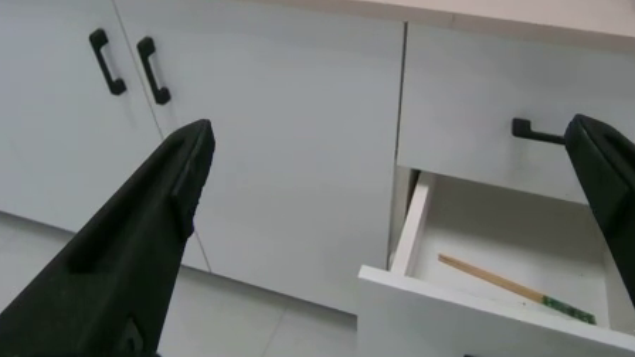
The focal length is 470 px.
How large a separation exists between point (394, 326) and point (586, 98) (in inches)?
13.42

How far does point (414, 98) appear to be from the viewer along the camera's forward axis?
552 mm

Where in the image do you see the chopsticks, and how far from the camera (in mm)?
(518, 291), 678 mm

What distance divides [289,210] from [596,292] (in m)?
0.49

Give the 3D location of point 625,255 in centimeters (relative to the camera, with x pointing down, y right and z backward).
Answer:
(1.8, 7.1, -10.1)

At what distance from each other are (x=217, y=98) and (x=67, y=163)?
1.384ft

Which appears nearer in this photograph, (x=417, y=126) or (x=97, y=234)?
(x=97, y=234)

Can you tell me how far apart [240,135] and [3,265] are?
84.1 centimetres

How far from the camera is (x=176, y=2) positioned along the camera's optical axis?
22.86 inches

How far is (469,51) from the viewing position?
0.49 metres

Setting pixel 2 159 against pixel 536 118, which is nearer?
pixel 536 118

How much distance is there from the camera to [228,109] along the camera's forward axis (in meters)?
0.67

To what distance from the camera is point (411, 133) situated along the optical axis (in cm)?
58.8

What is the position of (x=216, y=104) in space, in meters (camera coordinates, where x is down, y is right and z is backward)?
(-0.107, -0.143, -0.675)

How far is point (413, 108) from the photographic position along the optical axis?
0.56 m

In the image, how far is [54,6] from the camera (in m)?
0.66

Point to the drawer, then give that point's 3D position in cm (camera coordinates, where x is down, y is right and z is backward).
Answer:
[411,237], at (7.7, 12.4, -59.6)

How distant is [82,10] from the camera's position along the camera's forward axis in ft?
2.13

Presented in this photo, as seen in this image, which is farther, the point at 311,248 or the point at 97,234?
the point at 311,248
